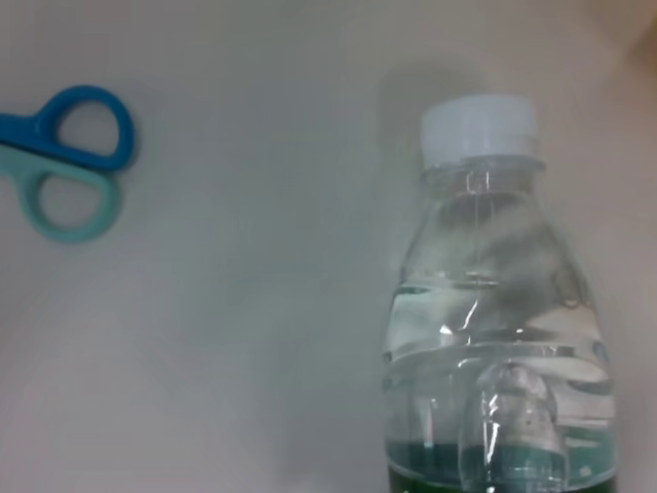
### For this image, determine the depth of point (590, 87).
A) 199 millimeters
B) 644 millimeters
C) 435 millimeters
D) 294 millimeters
A) 199 millimeters

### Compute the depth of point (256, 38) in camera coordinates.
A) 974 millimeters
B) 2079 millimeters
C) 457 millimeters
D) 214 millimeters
D) 214 millimeters

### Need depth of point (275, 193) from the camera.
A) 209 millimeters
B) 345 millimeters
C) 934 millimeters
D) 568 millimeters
A) 209 millimeters

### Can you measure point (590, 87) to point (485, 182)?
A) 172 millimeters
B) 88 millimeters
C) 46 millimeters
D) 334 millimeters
C) 46 millimeters

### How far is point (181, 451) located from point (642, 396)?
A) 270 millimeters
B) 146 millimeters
B) 146 millimeters

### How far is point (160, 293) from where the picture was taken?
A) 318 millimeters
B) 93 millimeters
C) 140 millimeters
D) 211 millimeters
D) 211 millimeters

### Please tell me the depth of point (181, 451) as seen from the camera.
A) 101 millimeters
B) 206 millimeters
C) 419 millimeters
B) 206 millimeters

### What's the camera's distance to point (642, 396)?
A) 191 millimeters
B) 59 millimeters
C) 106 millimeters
A) 191 millimeters

